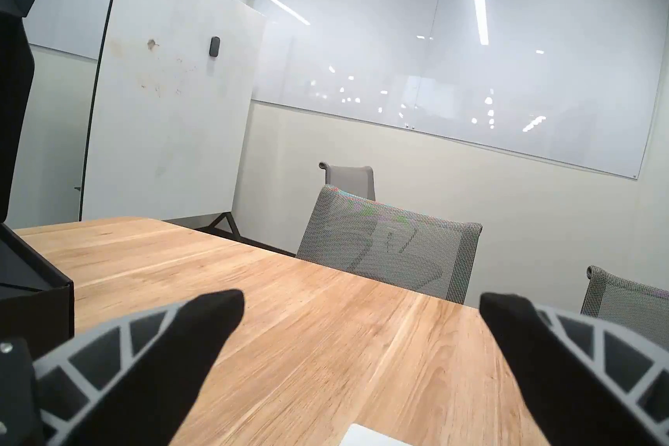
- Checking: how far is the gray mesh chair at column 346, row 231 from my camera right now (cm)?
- 101.7 centimetres
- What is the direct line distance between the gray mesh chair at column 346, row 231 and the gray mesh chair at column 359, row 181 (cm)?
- 98.9 centimetres
